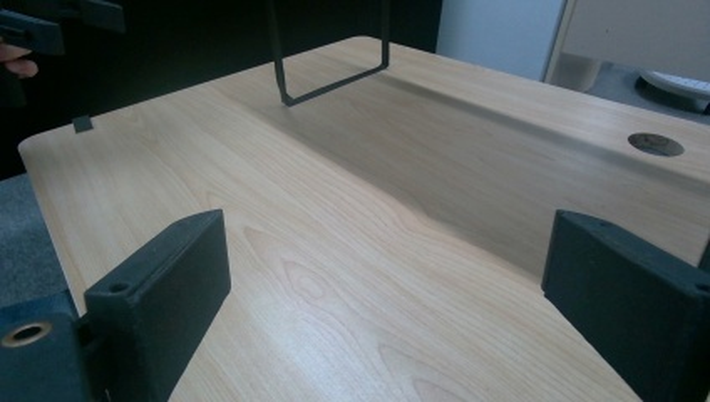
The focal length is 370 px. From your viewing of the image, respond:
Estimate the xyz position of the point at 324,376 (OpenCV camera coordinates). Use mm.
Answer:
(-21, 120, 251)

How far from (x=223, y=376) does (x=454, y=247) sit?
0.219 m

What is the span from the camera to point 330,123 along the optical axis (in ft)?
1.811

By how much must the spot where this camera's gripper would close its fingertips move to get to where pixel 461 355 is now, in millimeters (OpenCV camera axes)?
(67, 103, 145)

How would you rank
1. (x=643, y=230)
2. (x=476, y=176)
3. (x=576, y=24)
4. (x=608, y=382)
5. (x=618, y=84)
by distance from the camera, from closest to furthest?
(x=608, y=382), (x=643, y=230), (x=476, y=176), (x=576, y=24), (x=618, y=84)

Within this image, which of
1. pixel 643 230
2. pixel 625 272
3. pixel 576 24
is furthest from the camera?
pixel 576 24

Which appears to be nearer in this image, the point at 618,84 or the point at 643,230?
the point at 643,230

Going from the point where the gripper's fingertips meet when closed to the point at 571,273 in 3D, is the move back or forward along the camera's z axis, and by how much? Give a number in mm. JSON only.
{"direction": "back", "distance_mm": 23}

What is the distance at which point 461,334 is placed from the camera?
0.271 meters

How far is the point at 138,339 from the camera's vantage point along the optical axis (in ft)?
0.202

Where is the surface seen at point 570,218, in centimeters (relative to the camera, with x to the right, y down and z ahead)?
(5.3, 0.4, 8.9)

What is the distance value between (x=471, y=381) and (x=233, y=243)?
24.1 cm

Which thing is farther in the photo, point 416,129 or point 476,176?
point 416,129

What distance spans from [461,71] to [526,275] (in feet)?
1.652

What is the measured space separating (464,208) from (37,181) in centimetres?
52.1

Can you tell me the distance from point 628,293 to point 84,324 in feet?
0.334

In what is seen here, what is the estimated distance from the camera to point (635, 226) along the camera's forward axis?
1.153 feet

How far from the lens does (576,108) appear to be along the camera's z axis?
55.5 centimetres

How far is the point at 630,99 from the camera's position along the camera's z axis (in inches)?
71.55

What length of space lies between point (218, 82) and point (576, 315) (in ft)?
2.442

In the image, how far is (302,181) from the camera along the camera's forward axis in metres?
0.435

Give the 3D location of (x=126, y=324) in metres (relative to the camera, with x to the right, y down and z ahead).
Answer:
(-0.038, 0.020, 0.060)

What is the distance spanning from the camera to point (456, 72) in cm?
69.6

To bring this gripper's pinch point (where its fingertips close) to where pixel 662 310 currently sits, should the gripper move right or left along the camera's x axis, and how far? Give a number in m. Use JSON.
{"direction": "right", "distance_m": 0.048}

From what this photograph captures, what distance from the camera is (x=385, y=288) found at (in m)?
0.307

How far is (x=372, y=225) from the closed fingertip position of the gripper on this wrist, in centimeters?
25.8

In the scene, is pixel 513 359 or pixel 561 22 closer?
pixel 513 359
